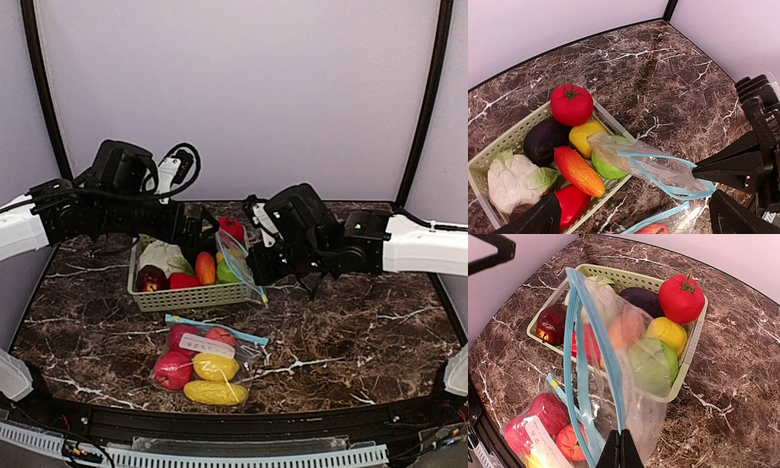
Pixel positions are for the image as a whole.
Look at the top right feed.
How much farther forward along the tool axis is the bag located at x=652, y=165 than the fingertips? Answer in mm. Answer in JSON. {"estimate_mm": 80}
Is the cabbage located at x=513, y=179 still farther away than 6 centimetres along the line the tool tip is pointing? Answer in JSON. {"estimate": true}
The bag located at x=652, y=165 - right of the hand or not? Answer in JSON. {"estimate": true}
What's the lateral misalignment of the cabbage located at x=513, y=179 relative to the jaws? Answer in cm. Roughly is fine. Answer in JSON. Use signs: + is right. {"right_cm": -20}
